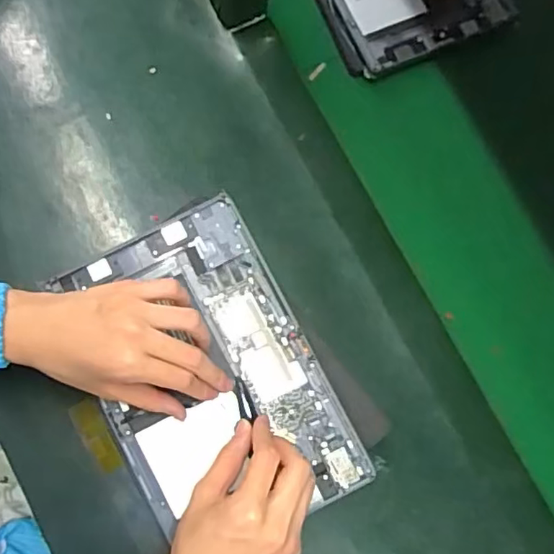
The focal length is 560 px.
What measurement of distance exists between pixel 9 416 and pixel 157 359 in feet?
0.557

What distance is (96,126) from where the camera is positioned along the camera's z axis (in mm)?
533

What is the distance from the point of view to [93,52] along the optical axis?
0.562m

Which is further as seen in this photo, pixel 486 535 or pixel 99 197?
pixel 99 197

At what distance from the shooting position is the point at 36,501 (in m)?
0.425

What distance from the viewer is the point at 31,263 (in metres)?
0.489

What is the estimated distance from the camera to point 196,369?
38.9cm

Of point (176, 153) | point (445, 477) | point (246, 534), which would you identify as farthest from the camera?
point (176, 153)

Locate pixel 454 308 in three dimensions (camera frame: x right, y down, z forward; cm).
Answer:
(15.9, 3.3, 53.5)

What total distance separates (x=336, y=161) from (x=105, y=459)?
0.342 m

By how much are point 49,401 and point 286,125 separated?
0.332 m

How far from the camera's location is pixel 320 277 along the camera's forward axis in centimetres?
50.8

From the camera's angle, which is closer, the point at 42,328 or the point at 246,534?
the point at 246,534

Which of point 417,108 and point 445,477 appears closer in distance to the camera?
point 445,477

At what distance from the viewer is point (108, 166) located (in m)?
0.520

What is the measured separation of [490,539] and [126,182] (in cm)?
44.0

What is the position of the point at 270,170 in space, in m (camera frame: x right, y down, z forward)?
(-0.009, -0.092, 0.537)

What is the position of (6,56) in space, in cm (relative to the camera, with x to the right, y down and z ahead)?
(-25.9, -20.5, 54.8)

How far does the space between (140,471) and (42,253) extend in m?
0.219

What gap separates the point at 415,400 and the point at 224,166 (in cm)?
26.8

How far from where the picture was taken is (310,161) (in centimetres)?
55.2

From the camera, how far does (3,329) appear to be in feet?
1.228

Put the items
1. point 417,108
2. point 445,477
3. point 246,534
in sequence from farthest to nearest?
1. point 417,108
2. point 445,477
3. point 246,534
